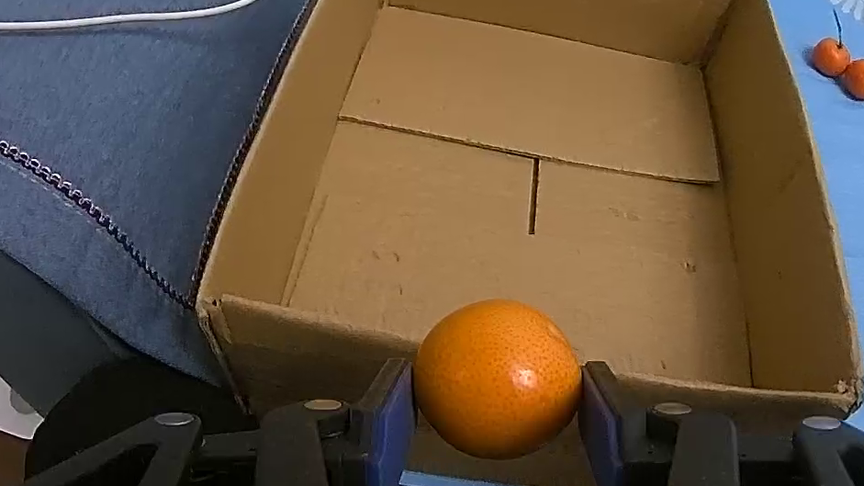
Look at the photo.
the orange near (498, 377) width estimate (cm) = 3.3
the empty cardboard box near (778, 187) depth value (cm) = 37.8
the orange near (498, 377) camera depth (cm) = 13.2
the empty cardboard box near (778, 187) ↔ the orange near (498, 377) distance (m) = 0.298
